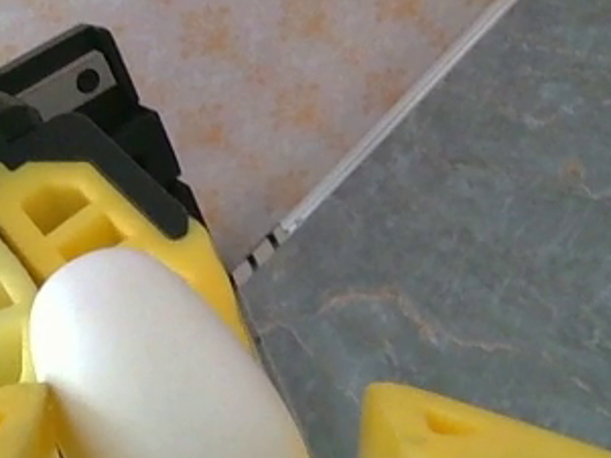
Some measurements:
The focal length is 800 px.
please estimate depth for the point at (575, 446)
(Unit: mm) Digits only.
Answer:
80
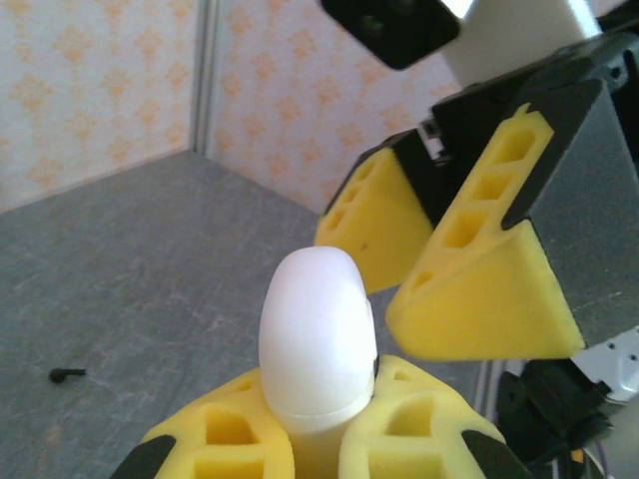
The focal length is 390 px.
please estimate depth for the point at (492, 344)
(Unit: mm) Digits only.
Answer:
88
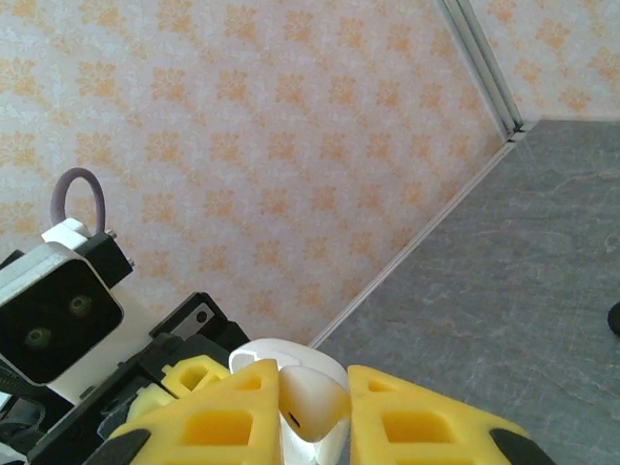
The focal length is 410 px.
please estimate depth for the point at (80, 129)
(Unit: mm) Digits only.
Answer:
581
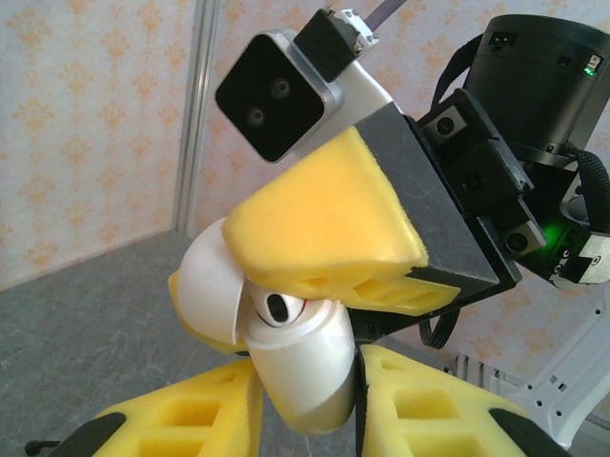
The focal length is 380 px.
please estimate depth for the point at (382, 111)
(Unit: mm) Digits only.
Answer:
93
